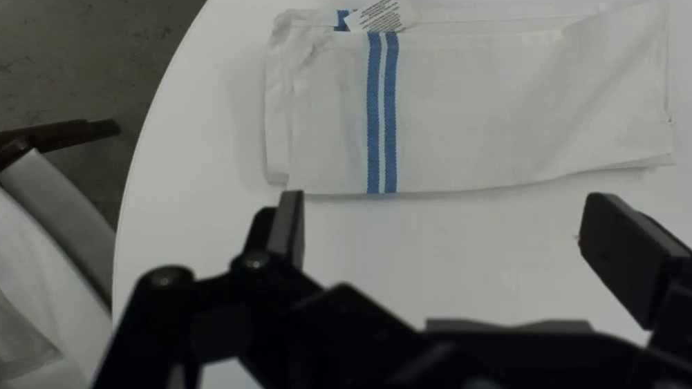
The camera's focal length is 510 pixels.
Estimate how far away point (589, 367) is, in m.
0.09
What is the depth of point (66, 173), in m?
1.14
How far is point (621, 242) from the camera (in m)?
0.14
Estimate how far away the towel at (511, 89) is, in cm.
44.5
